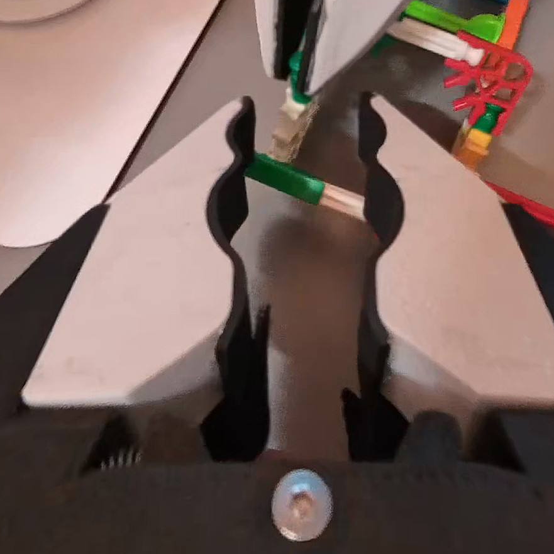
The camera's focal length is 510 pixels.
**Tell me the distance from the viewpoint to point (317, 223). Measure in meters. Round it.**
Close to 0.17 m.

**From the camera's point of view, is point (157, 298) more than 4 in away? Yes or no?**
no

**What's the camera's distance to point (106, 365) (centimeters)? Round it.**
7 cm, roughly.

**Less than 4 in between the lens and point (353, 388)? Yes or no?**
no

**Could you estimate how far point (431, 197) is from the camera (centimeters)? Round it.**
Around 9 cm.

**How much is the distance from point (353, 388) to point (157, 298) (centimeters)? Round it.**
Roughly 10 cm in a straight line.

